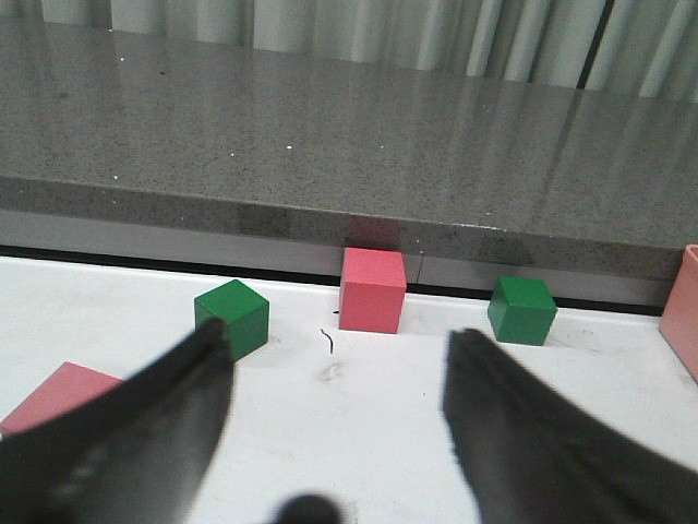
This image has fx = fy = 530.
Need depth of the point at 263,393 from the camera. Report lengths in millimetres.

455 mm

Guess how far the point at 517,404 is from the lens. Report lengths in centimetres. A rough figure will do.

9 cm

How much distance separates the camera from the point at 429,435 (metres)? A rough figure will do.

0.44 m

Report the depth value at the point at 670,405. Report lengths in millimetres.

494 mm

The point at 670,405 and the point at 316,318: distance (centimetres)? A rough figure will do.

34 cm

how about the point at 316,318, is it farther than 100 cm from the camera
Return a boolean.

false

